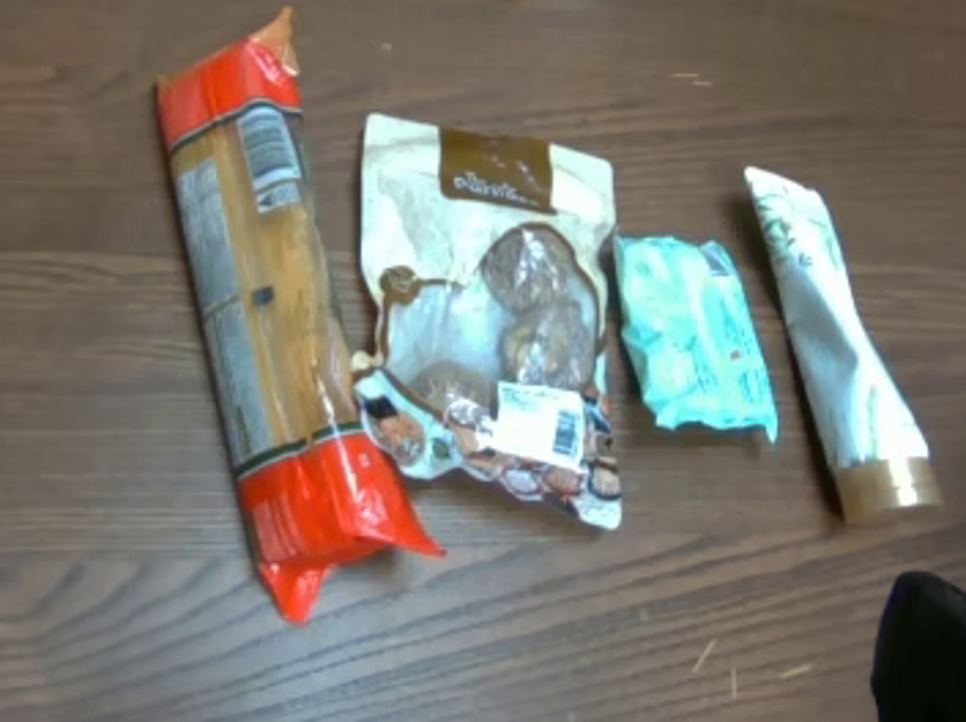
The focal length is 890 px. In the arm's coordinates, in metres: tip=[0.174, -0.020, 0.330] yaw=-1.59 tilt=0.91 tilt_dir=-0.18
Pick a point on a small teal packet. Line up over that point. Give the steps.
Small teal packet: at (685, 313)
Spot straight below the gripper: (239, 695)
Error right in the picture: about 0.227 m
Error up in the picture: about 0.196 m
Picture right, in the arm's axes = (cos(yaw), sin(yaw)) = (cos(-1.59), sin(-1.59)) = (-0.019, -1.000)
Picture up, in the arm's axes = (-sin(yaw), cos(yaw)) = (1.000, -0.019)
Move = error right * picture right + error up * picture up = 0.227 * (-0.019, -1.000) + 0.196 * (1.000, -0.019) = (0.192, -0.231) m
New position = tip + move = (0.174, -0.020) + (0.192, -0.231) = (0.366, -0.251) m
Length of the move = sqrt(0.192^2 + (-0.231)^2) = 0.300 m
Already lined up (within 0.02 m)? 0.300 >= 0.02, so no
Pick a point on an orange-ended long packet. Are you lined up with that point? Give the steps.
Orange-ended long packet: at (321, 485)
Spot straight below the gripper: (239, 695)
Error right in the picture: about 0.026 m
Error up in the picture: about 0.085 m
Picture right, in the arm's axes = (cos(yaw), sin(yaw)) = (cos(-1.59), sin(-1.59)) = (-0.019, -1.000)
Picture up, in the arm's axes = (-sin(yaw), cos(yaw)) = (1.000, -0.019)
Move = error right * picture right + error up * picture up = 0.026 * (-0.019, -1.000) + 0.085 * (1.000, -0.019) = (0.085, -0.028) m
New position = tip + move = (0.174, -0.020) + (0.085, -0.028) = (0.259, -0.048) m
Length of the move = sqrt(0.085^2 + (-0.028)^2) = 0.089 m
Lined up (within 0.02 m)? 0.089 >= 0.02, so no
